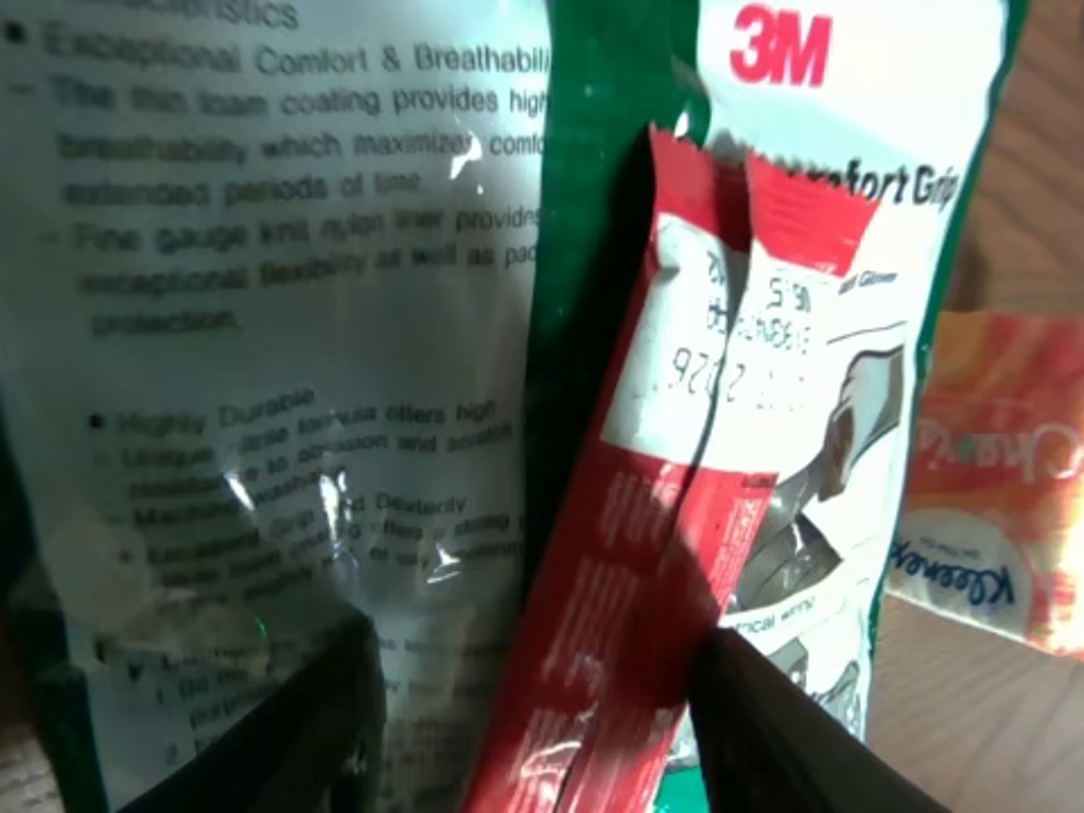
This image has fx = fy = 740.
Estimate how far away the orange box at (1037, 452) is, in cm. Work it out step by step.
True size ~ 7.0 cm
Edge pixels: (986, 625), (1077, 318)
Apparent size = sqrt((1077 - 986)**2 + (625 - 318)**2) = 320 px
Distance = focal length * true size / apparent size = 740 * 7.0 / 320 = 16.2 cm
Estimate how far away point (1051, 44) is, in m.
0.23
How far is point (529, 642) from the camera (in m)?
0.08
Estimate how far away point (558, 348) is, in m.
0.08
